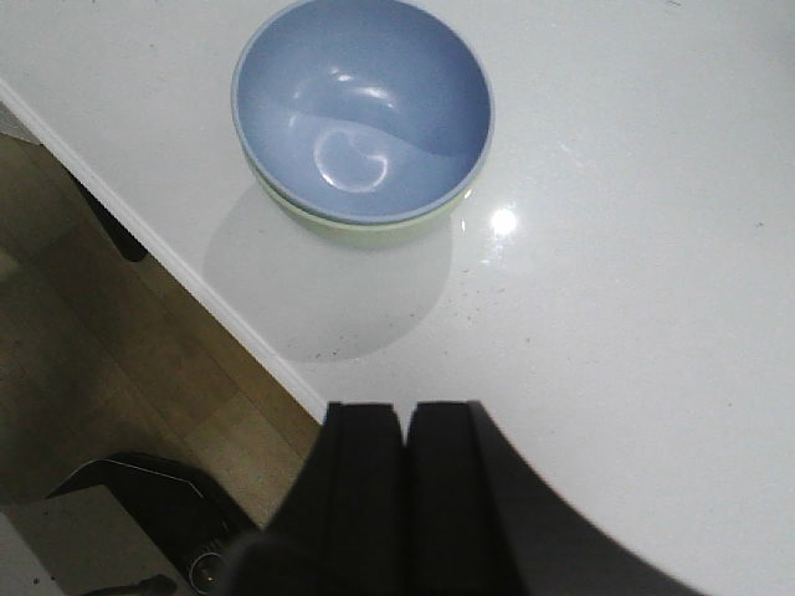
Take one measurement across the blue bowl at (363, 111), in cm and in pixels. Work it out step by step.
Physical size: about 13.6 cm
Opposite edges: (234, 112), (492, 112)
Size in the image = 492 - 234 = 258 px
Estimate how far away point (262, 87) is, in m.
0.337
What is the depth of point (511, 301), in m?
0.357
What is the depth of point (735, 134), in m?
0.419
